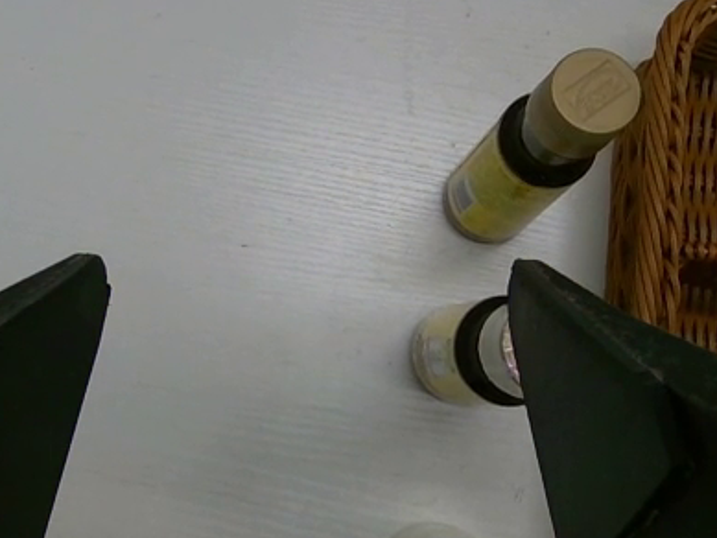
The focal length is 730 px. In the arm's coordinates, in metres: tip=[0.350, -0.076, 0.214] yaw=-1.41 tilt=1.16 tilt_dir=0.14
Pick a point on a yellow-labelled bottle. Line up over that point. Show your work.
Yellow-labelled bottle: pixel (537, 140)
Going straight down, the gripper lands at: (300, 345)
Offset right in the picture ≈ 0.077 m
Offset up in the picture ≈ 0.057 m
Picture right, in the arm's axes = (cos(yaw), sin(yaw)) = (cos(-1.41), sin(-1.41)) = (0.160, -0.987)
Picture up, in the arm's axes = (-sin(yaw), cos(yaw)) = (0.987, 0.160)
Move = offset right * picture right + offset up * picture up = 0.077 * (0.160, -0.987) + 0.057 * (0.987, 0.160) = (0.069, -0.067) m
Target = tip + move = (0.350, -0.076) + (0.069, -0.067) = (0.419, -0.143) m
Length of the move = sqrt(0.069^2 + (-0.067)^2) = 0.096 m
Lined up already (within 0.02 m)? 0.096 >= 0.02, so no
